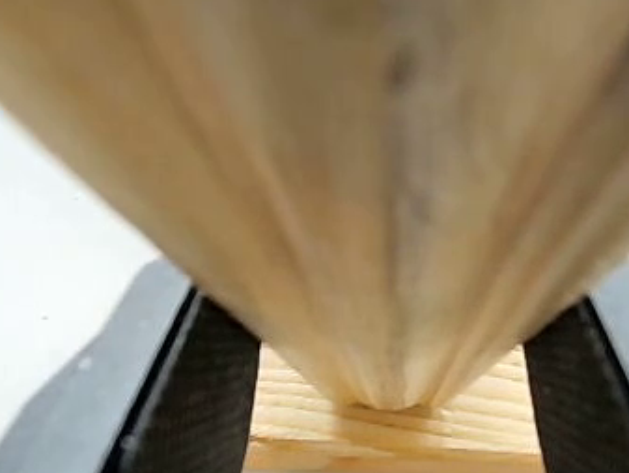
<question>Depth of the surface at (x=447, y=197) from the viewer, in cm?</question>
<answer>5.2 cm</answer>
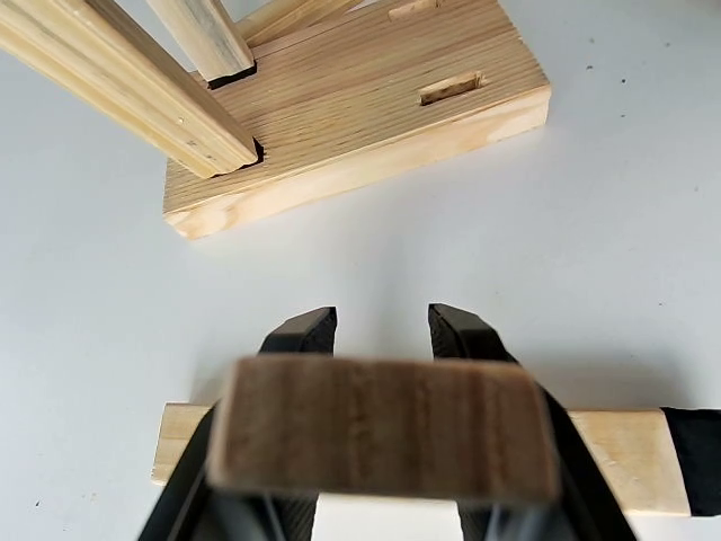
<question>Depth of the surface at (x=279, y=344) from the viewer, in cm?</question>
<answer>7.4 cm</answer>
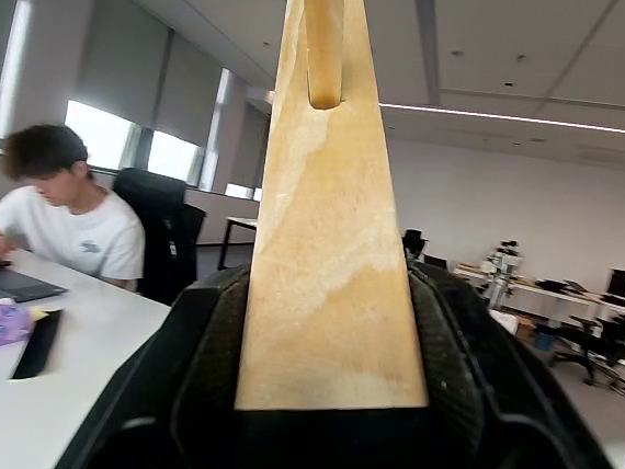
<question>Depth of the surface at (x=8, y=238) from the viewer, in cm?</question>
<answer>107.5 cm</answer>
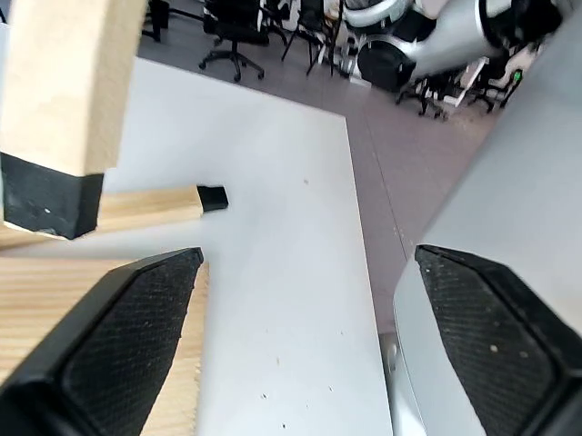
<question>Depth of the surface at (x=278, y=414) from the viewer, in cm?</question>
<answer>19.3 cm</answer>
